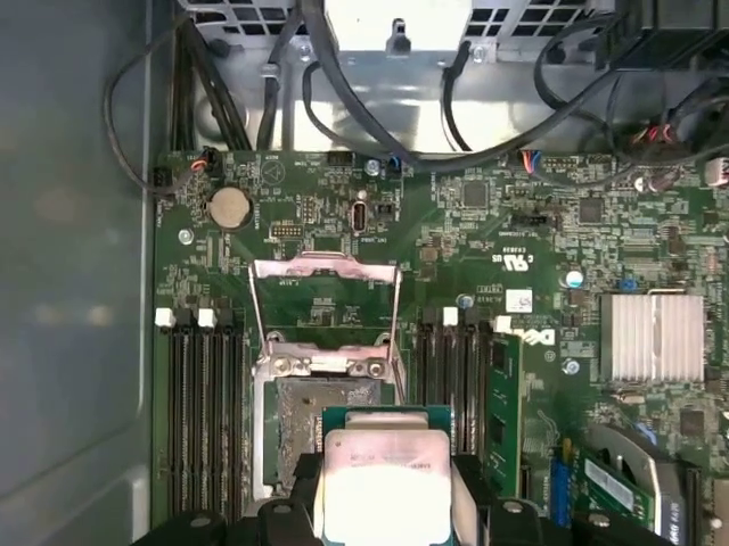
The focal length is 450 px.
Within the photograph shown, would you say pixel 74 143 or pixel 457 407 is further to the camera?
pixel 457 407

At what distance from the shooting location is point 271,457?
22.7 centimetres

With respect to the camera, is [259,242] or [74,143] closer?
[74,143]

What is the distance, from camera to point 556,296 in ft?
0.743

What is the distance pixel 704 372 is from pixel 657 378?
31 mm

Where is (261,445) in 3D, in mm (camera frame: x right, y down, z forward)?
(-51, 85, 228)

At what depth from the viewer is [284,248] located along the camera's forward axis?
23.0cm

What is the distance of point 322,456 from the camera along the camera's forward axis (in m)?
0.149

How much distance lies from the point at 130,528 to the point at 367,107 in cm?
24.6

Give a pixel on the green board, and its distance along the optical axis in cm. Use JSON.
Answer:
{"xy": [457, 229], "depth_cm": 22.8}

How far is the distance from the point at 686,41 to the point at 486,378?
0.513ft

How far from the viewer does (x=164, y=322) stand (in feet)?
0.698

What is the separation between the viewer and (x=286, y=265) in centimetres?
19.0

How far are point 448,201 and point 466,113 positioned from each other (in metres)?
0.053

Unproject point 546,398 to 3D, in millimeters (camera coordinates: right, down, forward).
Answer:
(93, 61, 227)

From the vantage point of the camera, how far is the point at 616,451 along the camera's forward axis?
182 mm

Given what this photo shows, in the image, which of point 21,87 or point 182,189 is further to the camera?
point 182,189

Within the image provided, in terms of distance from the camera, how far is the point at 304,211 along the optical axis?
0.752 feet
